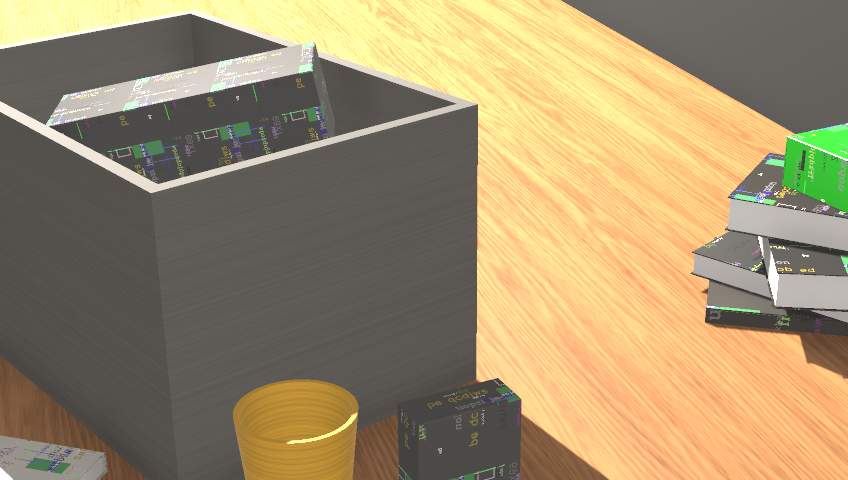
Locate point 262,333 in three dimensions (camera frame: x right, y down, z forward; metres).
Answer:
(-0.106, 0.061, 0.881)

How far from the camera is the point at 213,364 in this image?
862 mm

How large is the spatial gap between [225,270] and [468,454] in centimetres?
19.0

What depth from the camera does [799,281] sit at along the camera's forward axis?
3.455ft

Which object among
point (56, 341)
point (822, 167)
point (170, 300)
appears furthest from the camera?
point (822, 167)

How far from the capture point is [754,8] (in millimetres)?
1610

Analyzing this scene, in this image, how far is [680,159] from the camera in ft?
4.87

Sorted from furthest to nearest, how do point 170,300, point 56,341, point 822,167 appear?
point 822,167
point 56,341
point 170,300

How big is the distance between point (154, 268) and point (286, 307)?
10.5 centimetres

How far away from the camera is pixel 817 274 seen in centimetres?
104.7

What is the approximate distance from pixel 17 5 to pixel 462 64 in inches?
31.71

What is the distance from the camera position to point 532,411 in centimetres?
98.8

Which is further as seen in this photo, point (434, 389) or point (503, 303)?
point (503, 303)

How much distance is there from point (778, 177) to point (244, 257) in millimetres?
522

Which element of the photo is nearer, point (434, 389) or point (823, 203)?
point (434, 389)

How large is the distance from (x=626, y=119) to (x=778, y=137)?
17.9 cm

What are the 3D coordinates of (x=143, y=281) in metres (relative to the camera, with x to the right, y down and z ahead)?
(-0.174, 0.026, 0.834)

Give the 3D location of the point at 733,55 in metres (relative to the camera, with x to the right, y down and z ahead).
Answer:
(0.384, -0.229, 1.672)

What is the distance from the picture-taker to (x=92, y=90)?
1.01m

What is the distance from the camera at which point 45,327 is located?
38.74 inches

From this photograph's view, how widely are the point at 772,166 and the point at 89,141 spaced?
23.17 inches

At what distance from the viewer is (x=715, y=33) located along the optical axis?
1709mm
